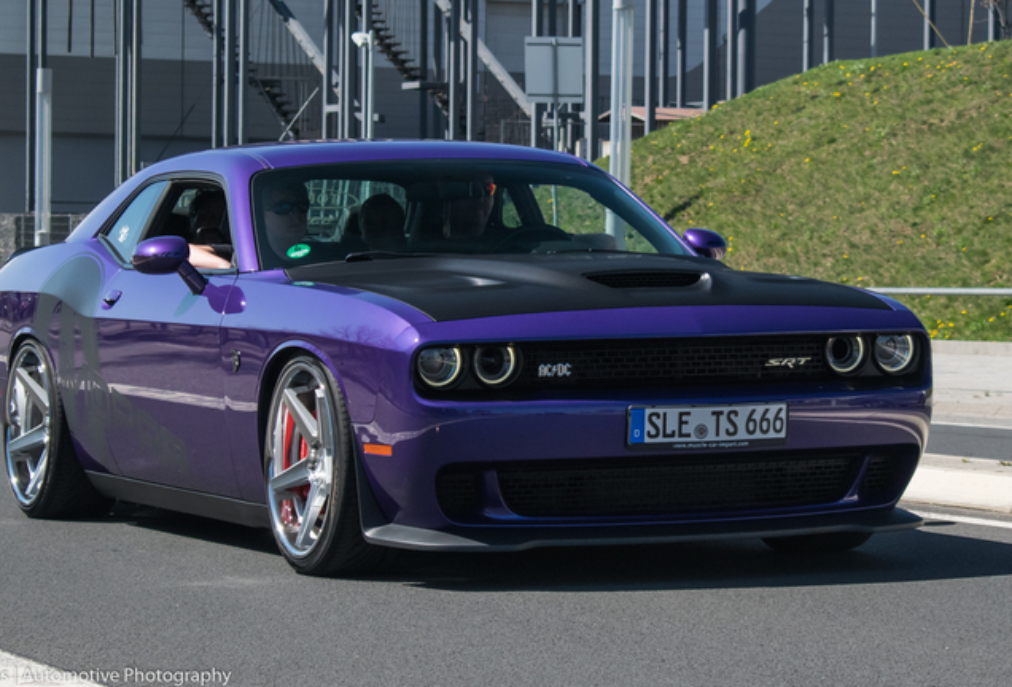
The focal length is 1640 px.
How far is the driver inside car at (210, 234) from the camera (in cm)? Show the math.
Edge pixels: (210, 190), (210, 269)
Actual size ~ 30.3 cm
Apparent size = 269 - 190 = 79 px
Distance from the camera = focal length * actual size / apparent size = 1640 * 30.3 / 79 = 629.0 cm
